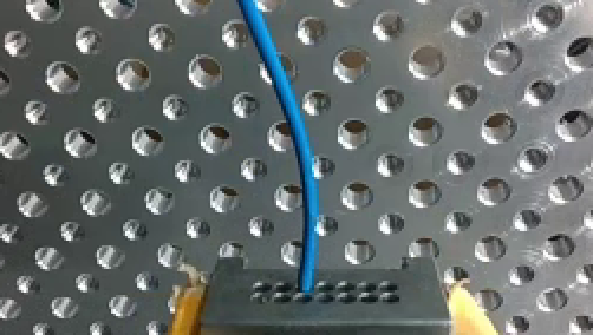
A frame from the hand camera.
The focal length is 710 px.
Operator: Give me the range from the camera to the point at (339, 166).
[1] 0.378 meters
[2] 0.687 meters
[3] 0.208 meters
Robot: 3
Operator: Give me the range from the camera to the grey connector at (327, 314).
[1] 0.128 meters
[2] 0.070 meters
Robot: 1
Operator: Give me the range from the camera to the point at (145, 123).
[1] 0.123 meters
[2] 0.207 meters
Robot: 2
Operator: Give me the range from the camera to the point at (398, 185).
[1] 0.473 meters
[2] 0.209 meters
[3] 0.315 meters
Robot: 2
